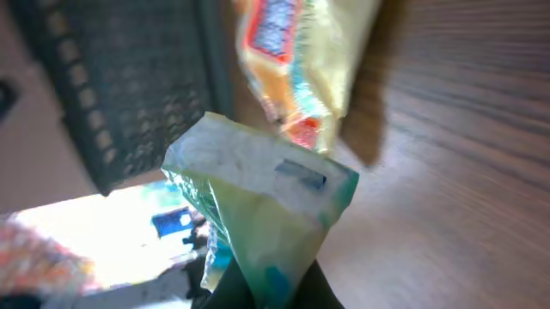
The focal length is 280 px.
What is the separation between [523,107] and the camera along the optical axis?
0.324 feet

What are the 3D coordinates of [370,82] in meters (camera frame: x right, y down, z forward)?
(0.060, -0.043, 0.171)

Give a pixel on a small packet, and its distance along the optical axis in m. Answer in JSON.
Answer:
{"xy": [258, 207], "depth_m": 0.080}

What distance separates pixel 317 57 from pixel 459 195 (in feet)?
0.342

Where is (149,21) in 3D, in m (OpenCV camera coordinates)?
(-0.199, -0.215, 0.449)

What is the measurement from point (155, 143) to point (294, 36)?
1.428 ft

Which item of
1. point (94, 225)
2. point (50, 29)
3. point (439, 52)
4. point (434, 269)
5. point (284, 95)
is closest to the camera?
point (439, 52)

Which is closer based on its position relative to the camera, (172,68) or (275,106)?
(275,106)

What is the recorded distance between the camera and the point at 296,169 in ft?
0.295

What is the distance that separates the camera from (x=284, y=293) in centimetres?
7.0

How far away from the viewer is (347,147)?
0.696 ft

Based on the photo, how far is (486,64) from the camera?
0.349 ft

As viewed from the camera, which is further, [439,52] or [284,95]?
[284,95]

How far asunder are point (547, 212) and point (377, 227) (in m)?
0.109

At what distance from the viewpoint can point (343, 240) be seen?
257 mm

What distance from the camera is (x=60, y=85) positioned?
1.400 feet

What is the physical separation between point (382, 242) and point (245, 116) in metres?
0.345

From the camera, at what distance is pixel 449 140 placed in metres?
0.129
